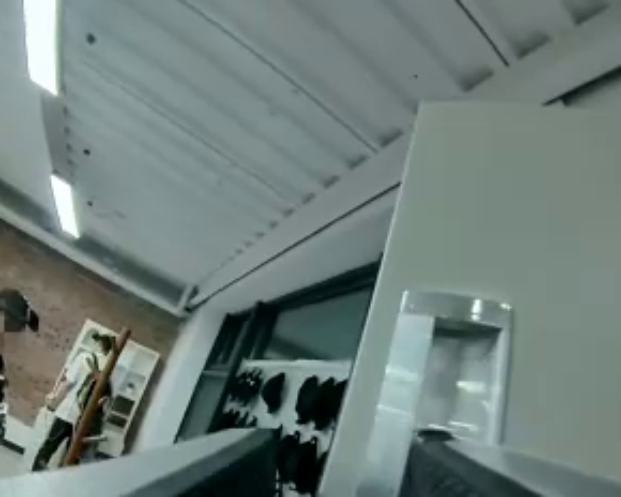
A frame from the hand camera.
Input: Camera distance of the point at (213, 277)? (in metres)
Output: 3.75 metres
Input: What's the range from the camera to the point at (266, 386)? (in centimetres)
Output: 203 centimetres
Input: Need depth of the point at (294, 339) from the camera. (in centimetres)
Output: 242 centimetres
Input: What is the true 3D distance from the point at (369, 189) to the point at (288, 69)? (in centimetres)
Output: 67 centimetres
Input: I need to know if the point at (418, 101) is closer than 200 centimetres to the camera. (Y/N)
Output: Y
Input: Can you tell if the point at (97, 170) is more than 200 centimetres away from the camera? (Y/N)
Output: Y
